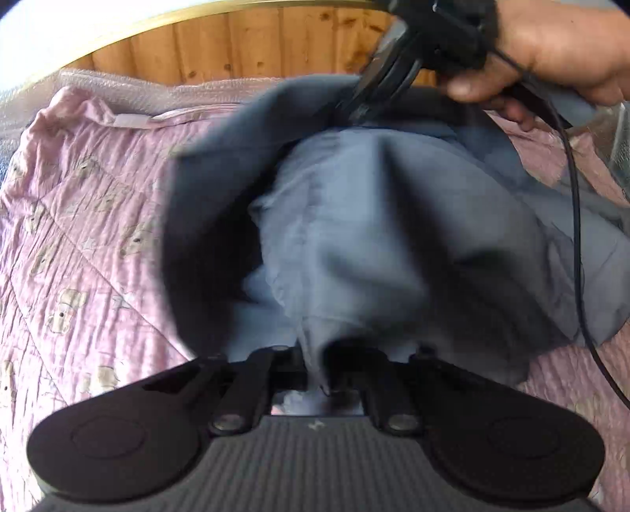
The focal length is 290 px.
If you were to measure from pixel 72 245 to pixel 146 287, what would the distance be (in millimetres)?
173

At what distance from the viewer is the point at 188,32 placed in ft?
1.09

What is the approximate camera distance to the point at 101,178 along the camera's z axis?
0.37 metres

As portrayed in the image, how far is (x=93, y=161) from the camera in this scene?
0.37m

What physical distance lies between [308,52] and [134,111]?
0.32 meters

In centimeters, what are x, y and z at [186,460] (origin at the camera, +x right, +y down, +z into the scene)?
(-2.5, 3.7, 4.5)

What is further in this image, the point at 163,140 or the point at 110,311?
the point at 163,140

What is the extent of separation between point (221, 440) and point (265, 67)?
1.754 ft

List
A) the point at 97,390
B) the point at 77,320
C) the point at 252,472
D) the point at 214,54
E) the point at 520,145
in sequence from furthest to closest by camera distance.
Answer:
the point at 520,145 → the point at 214,54 → the point at 77,320 → the point at 97,390 → the point at 252,472

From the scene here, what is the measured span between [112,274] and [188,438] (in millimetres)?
283

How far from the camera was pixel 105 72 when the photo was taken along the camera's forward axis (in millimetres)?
320

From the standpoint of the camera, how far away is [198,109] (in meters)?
0.42

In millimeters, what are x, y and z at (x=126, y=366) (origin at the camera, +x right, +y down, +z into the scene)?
(-162, 81, 205)

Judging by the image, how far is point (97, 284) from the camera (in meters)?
0.25

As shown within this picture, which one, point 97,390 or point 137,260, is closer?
point 97,390

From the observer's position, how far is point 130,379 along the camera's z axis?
0.20m

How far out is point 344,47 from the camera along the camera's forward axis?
0.40 metres
